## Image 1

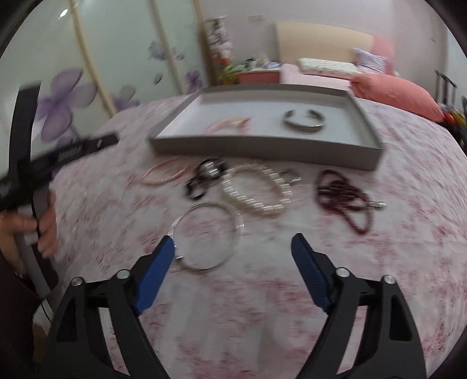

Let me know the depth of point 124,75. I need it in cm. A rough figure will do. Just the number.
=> 86
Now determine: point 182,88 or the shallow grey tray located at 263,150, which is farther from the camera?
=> point 182,88
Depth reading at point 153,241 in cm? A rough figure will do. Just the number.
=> 17
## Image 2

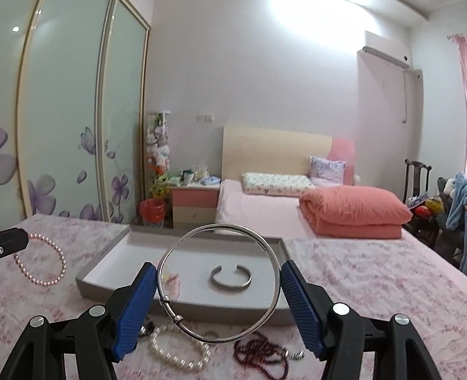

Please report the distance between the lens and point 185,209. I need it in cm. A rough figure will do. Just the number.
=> 213
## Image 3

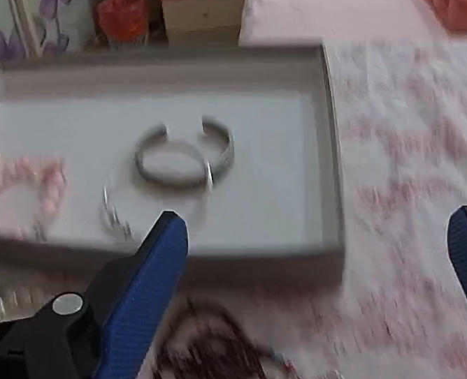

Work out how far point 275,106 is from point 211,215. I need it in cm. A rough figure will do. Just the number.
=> 11
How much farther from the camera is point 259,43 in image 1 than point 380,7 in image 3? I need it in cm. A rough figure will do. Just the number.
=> 43
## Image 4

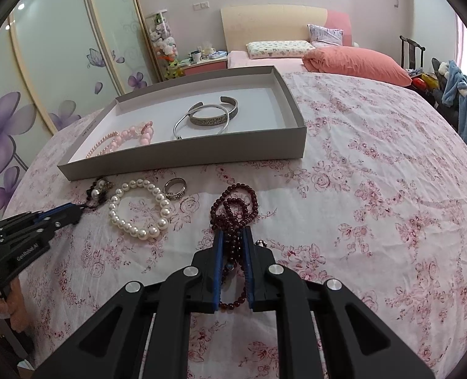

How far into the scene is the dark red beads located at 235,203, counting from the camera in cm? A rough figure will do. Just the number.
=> 15
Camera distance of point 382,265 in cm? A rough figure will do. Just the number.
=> 9
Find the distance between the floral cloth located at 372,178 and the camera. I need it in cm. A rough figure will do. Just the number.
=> 14
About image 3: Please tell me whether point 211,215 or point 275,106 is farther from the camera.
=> point 275,106
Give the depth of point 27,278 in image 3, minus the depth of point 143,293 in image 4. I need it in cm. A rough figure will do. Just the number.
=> 17
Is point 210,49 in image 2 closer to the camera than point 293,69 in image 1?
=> no
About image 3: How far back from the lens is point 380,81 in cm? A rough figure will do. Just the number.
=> 33
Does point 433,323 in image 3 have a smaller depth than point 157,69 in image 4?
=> yes
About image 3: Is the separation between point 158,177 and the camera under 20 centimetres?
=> no
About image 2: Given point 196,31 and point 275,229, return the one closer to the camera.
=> point 275,229
